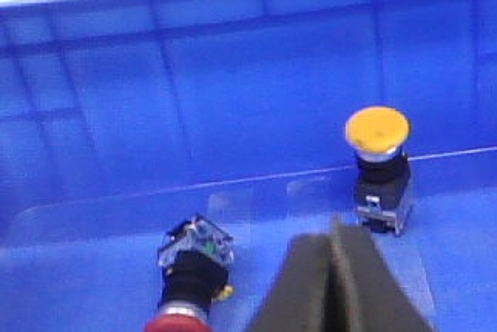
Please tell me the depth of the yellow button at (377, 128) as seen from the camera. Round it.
Around 0.46 m.
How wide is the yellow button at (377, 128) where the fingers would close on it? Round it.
That'd be about 0.04 m.
